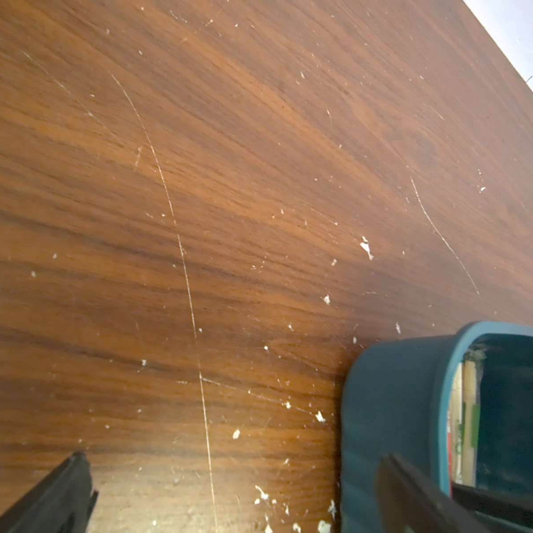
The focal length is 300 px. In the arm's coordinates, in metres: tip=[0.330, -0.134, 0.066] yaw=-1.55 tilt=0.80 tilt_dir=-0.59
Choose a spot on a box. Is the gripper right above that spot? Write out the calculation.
Box: at (391, 392)
Going straight down, the gripper lands at: (177, 420)
Offset right in the picture ≈ 0.094 m
Offset up in the picture ≈ 0.009 m
Picture right, in the arm's axes = (cos(yaw), sin(yaw)) = (cos(-1.55), sin(-1.55)) = (0.021, -1.000)
Picture up, in the arm's axes = (-sin(yaw), cos(yaw)) = (1.000, 0.021)
Move = offset right × picture right + offset up × picture up = 0.094 × (0.021, -1.000) + 0.009 × (1.000, 0.021) = (0.011, -0.094) m
New position = tip + move = (0.330, -0.134) + (0.011, -0.094) = (0.341, -0.228) m
Length of the move = √(0.011² + (-0.094)²) = 0.095 m
Lined up (within 0.02 m)? 0.095 ≥ 0.02, so no
